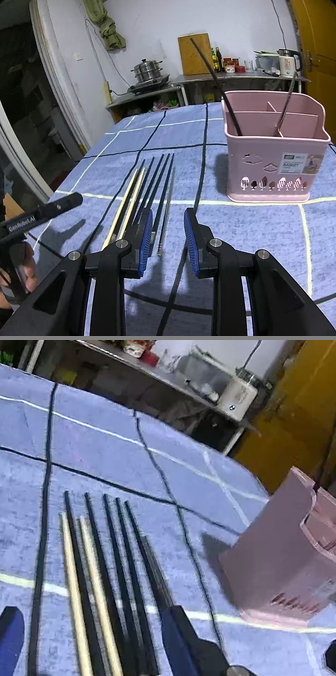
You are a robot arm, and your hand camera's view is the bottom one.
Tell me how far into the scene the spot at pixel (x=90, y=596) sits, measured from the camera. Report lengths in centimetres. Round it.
It's about 22 cm away.
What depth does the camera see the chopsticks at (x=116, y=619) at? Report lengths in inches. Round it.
Around 8 in.
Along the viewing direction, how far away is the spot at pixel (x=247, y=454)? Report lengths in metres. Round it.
The camera is 1.69 m from the spot at pixel (x=247, y=454).
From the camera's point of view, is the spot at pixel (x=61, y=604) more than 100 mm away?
Yes
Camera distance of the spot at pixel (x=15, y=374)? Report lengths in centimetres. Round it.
The spot at pixel (x=15, y=374) sits about 46 cm away.
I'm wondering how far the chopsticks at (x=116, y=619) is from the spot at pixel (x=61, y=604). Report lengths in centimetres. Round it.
Looks like 4 cm.
